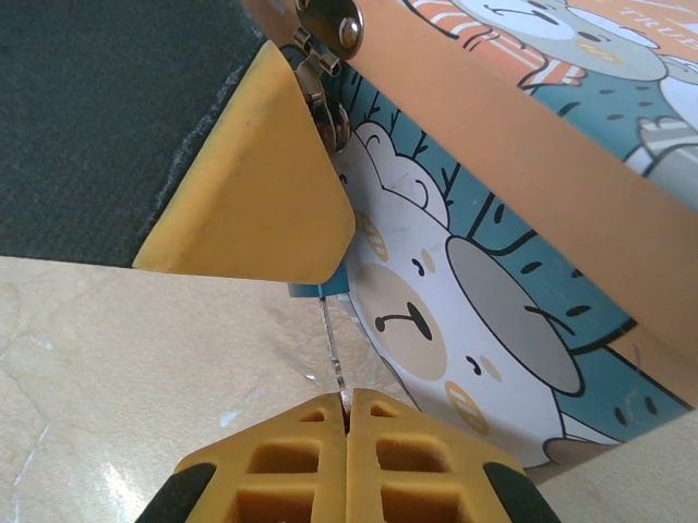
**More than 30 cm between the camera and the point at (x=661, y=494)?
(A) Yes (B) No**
B

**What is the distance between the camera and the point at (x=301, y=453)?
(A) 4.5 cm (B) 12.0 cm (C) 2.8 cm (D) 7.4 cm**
D

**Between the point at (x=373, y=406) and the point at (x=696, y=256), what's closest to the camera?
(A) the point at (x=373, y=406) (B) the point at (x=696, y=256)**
B

